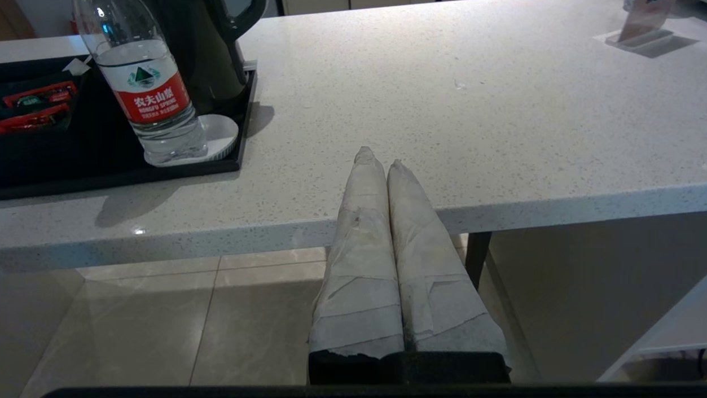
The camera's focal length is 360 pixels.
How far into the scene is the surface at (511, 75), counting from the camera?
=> 0.505 m
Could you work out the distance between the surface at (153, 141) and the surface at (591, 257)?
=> 0.785 m
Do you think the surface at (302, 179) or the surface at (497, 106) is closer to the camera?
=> the surface at (302, 179)
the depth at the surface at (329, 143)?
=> 0.416 m
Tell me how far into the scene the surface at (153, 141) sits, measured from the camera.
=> 0.357 m
